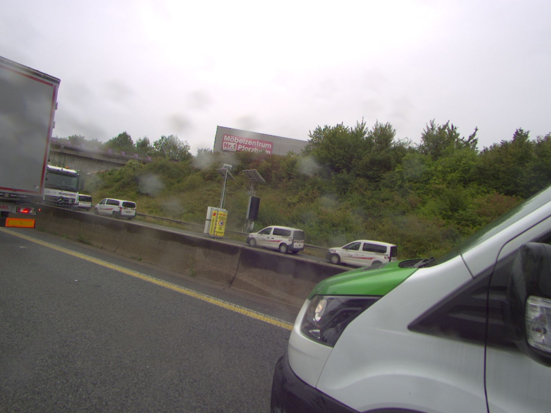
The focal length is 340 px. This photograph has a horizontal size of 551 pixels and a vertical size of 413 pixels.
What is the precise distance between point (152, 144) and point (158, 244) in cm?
7704

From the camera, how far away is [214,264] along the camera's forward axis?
723cm

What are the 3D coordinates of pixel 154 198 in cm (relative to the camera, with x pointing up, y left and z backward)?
(104, 1673, -4740)

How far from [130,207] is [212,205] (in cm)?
822

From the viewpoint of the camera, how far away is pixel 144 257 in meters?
8.31

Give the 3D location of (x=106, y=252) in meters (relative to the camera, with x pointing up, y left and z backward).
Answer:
(-1.14, 4.29, -8.70)

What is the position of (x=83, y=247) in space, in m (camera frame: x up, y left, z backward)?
(-1.06, 5.02, -9.00)

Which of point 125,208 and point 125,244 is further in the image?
point 125,208

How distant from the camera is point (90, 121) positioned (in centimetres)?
874

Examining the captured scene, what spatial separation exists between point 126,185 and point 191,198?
1352 cm

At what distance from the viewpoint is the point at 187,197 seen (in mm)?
45716

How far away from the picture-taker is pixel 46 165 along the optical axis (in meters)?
8.31

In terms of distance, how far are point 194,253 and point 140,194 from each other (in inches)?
1794

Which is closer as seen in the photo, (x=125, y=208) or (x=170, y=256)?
(x=170, y=256)

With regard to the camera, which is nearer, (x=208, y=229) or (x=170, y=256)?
(x=170, y=256)

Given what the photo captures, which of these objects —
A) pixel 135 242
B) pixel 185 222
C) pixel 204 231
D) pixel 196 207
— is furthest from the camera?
pixel 196 207

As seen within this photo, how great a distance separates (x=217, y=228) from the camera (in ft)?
92.5

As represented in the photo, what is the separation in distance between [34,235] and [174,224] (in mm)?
24629

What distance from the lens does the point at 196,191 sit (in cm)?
4650

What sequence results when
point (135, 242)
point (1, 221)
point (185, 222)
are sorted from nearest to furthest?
point (135, 242) < point (1, 221) < point (185, 222)

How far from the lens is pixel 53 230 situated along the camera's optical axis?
35.4ft

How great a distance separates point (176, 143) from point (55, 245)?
69.0 metres

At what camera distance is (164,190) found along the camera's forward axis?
48065mm
